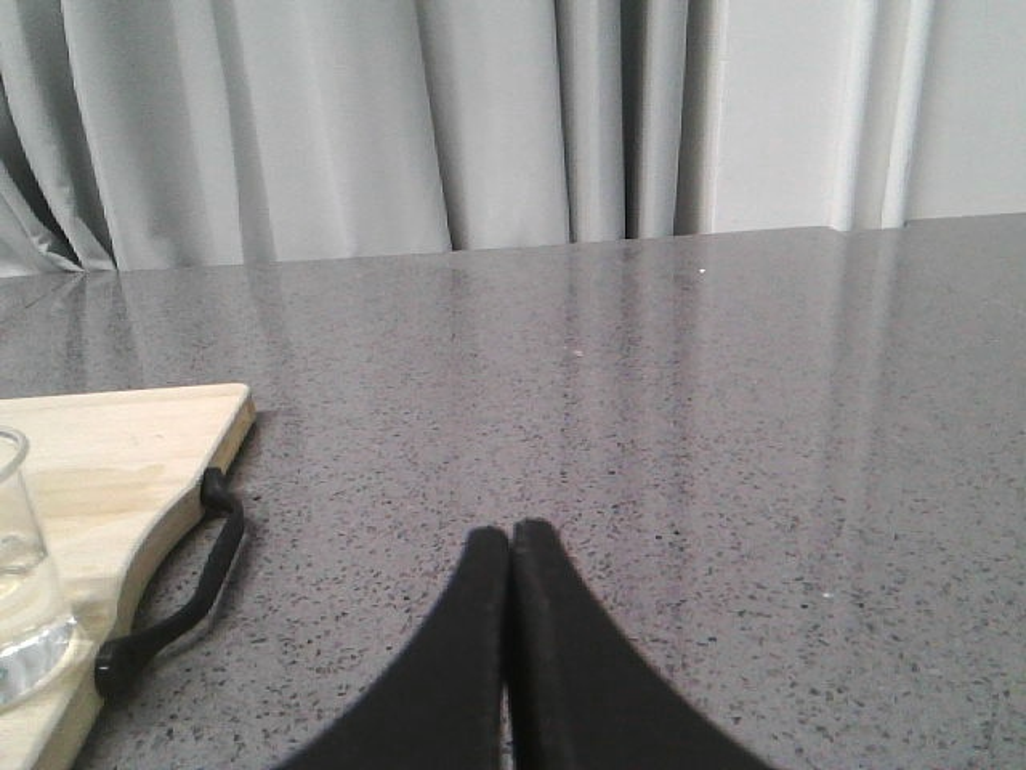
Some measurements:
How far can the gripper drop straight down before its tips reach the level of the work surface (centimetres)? I'd estimate 9.6 cm.
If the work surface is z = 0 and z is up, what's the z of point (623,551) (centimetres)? It's 0.0 cm up.
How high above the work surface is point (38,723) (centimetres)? It's 1.9 cm up.
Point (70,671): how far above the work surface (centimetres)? Its height is 1.9 cm.
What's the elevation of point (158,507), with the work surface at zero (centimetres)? Its height is 1.9 cm.
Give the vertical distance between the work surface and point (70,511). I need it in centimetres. Its height is 1.9 cm.
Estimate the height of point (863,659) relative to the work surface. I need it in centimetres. Its height is 0.0 cm.
